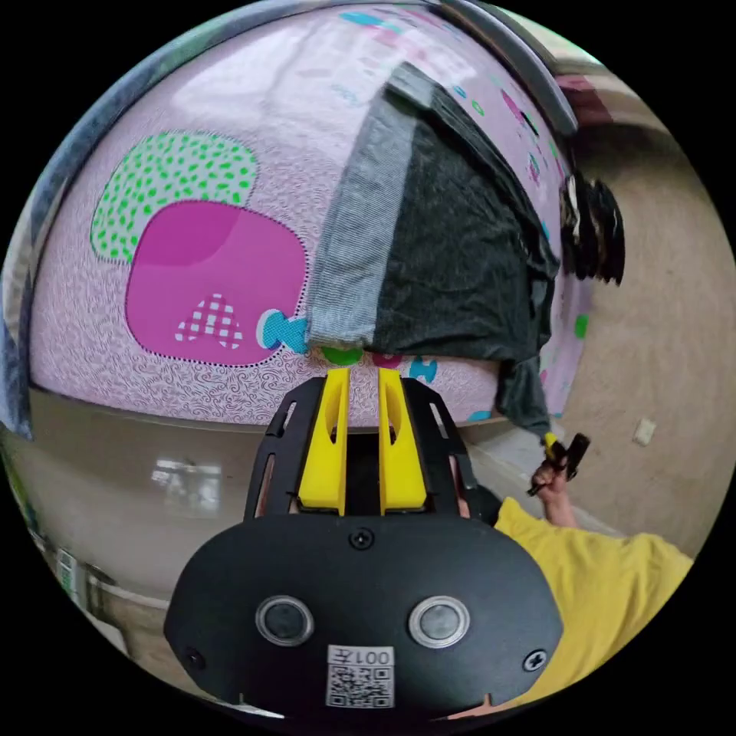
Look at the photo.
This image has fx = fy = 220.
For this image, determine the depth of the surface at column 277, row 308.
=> About 15 cm.
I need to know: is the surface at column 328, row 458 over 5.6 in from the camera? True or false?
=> False.
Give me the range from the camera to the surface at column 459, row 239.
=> About 23 cm.
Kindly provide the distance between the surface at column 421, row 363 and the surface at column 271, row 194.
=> About 23 cm.
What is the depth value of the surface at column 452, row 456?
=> About 8 cm.
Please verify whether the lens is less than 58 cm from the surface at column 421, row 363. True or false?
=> True.
